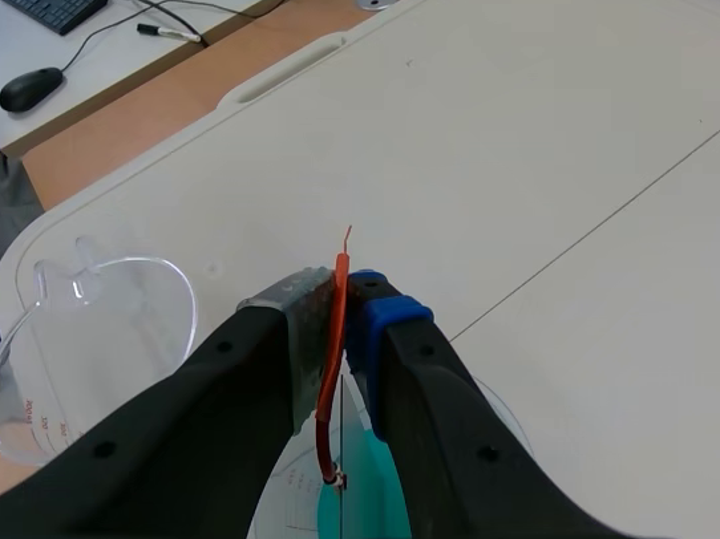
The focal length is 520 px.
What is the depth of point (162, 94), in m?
0.791
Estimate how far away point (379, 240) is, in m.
0.323
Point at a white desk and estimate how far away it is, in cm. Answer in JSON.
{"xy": [106, 53], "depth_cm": 85.3}
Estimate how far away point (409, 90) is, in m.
0.385
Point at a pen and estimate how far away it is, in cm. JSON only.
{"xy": [170, 32], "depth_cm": 84.7}
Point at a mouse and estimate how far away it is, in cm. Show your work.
Position in the image: (32, 90)
Endpoints: (3, 108), (56, 68)
Span in pixels = sqrt((56 - 3)^2 + (108 - 68)^2) = 66 px
Physical span: about 10.2 cm
Distance from the camera = focal length * physical span / span in pixels = 520 * 10.2 / 66 = 80.4 cm
